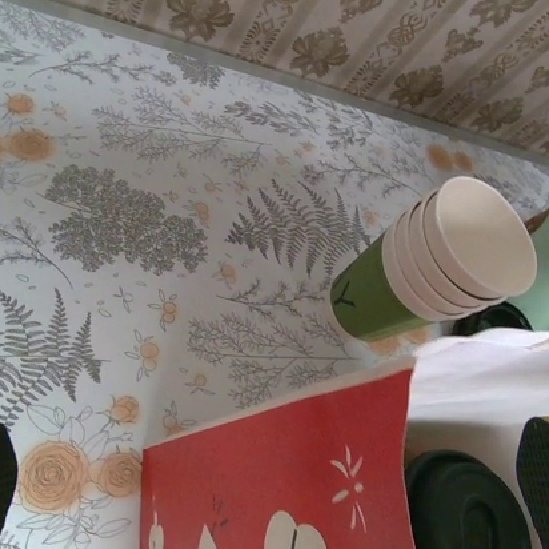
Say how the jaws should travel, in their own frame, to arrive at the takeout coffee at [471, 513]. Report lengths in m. right: 0.11m, down: 0.18m, forward: 0.12m
